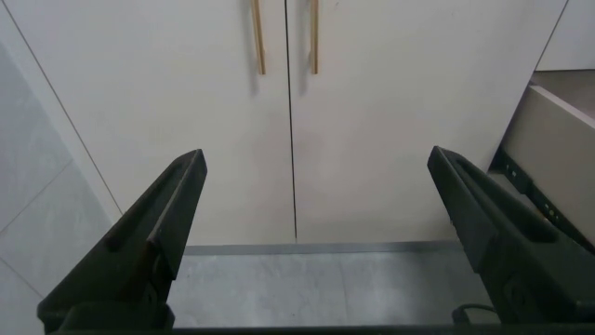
**For the spot at pixel x=130, y=111 and the grey floor at x=316, y=285, whose distance to the camera is larger?**
the grey floor at x=316, y=285

**Estimate the distance from the camera to the spot at pixel x=538, y=105. [meters] A rough figure will do.**
about 0.49 m

**Give me the depth of the spot at pixel x=371, y=306. [meters] A rough figure will do.**
about 0.75 m

**Say whether the spot at pixel x=102, y=176 sits closer to the lens than the spot at pixel x=143, y=87 does. Answer yes or no.**
no

**Give the depth of the spot at pixel x=201, y=16 relative to the camera. [meters] A rough figure will do.**
about 0.44 m

**How far from the camera would you say the spot at pixel x=448, y=33 is? [meters] A rough figure will do.**
about 0.45 m

